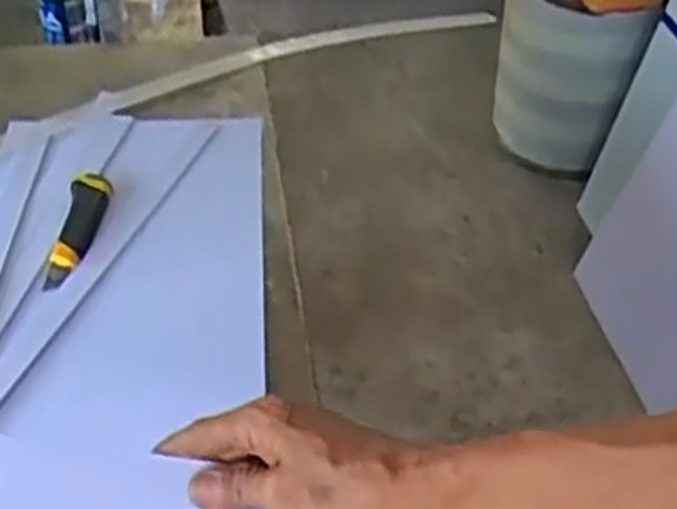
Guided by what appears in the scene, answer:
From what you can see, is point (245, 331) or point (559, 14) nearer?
point (245, 331)

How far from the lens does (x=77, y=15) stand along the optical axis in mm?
1491

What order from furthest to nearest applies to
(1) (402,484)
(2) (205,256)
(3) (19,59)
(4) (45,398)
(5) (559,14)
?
(5) (559,14) → (3) (19,59) → (2) (205,256) → (4) (45,398) → (1) (402,484)

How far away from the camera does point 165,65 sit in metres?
1.27

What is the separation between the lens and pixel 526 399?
1869 mm

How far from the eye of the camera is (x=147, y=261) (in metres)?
0.95

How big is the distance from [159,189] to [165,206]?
30 millimetres

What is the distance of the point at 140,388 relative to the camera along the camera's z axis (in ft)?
2.89

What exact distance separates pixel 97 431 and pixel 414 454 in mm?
448

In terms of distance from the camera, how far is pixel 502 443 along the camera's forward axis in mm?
461

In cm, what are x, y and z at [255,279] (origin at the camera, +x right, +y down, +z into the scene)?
(-7.6, 2.3, 92.9)

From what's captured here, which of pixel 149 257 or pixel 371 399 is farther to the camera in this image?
pixel 371 399

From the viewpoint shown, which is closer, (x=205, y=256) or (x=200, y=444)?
(x=200, y=444)

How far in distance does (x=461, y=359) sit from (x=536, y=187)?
23.74 inches

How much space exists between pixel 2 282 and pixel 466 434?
1.04 metres

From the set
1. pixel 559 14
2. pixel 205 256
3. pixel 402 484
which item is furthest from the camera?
pixel 559 14

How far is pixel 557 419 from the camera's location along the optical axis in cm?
186.4

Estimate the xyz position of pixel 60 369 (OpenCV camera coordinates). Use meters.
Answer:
(-0.243, 0.101, 0.886)

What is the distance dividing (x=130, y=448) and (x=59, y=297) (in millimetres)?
183

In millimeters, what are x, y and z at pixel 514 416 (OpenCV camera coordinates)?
(331, 304, 1865)

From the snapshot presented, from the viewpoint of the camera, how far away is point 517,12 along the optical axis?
7.793ft

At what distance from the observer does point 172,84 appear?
4.029ft

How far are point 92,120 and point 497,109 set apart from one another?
153.9 centimetres
